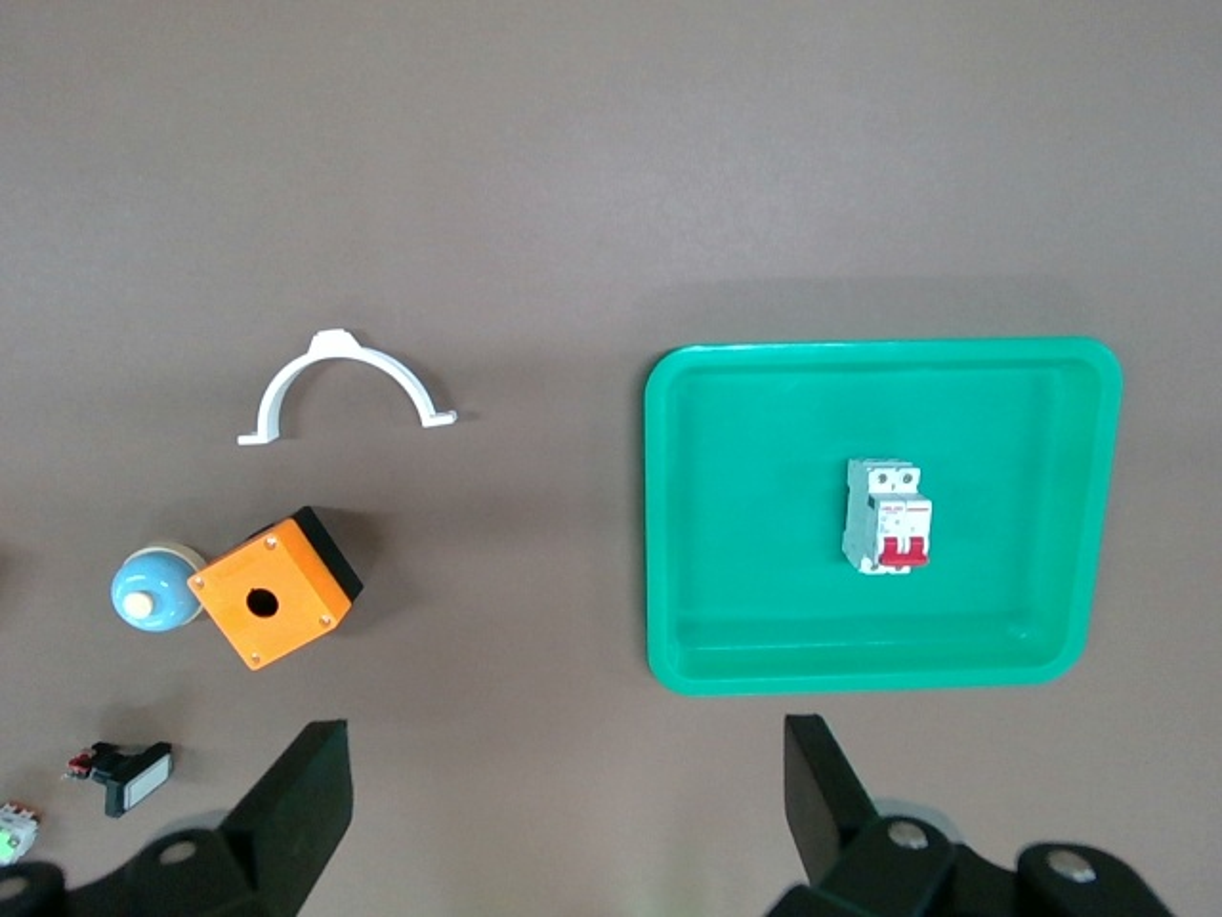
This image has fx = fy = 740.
Estimate the distance between the camera and the green tray. Give it in m. A rough figure will do.
approximately 0.58 m
Would the green tray go between two walls 0.2 m apart?
no
Based on this photo, what's the distance between the green tray at (764,633) and the circuit breaker at (888,518) (m)? A rough figure will do.
approximately 0.15 m
